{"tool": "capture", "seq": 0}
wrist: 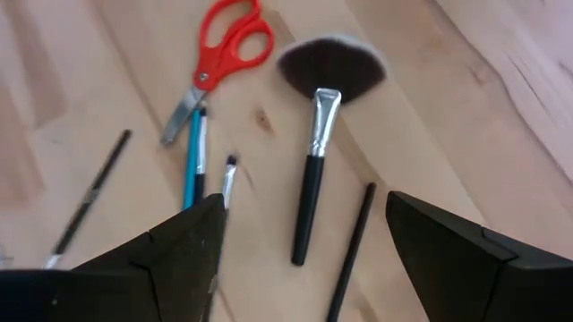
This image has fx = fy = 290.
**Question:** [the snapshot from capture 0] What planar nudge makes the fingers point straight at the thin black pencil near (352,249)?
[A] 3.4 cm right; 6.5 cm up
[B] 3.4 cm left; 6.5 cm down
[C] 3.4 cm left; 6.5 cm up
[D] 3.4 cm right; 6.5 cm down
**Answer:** D

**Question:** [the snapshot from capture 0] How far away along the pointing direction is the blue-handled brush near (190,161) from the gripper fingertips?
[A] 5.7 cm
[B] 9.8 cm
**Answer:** B

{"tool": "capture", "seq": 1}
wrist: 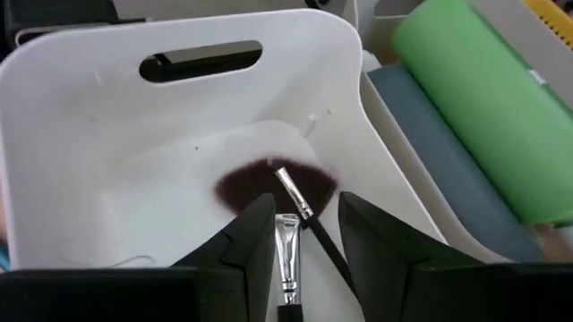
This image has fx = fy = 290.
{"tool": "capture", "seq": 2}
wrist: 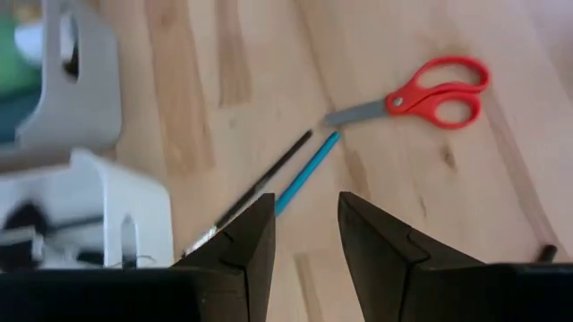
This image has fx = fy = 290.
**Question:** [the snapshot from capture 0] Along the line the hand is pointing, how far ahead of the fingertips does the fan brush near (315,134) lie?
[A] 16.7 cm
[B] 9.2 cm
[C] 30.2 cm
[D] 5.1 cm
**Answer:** B

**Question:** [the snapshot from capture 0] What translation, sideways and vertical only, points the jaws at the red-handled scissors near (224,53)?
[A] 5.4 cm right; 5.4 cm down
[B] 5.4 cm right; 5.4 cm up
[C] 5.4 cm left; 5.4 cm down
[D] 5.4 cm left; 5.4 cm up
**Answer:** D

